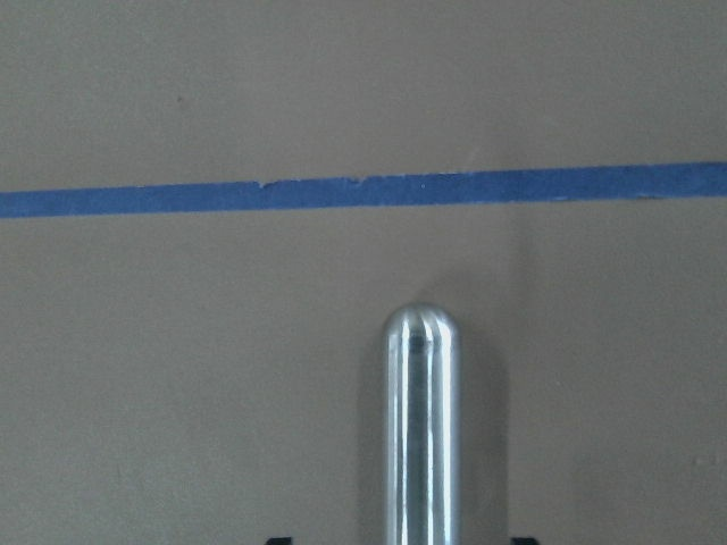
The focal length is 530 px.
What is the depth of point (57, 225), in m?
0.198
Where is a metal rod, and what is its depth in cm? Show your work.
Position in the image: (423, 340)
Endpoints: (386, 424), (458, 424)
Size in the image = 458 - 386 = 72 px
Physical size ~ 2.3 cm
Depth = focal length * physical size / size in the image = 530 * 2.3 / 72 = 16.9 cm
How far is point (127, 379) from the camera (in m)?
0.197
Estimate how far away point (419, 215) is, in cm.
17.0
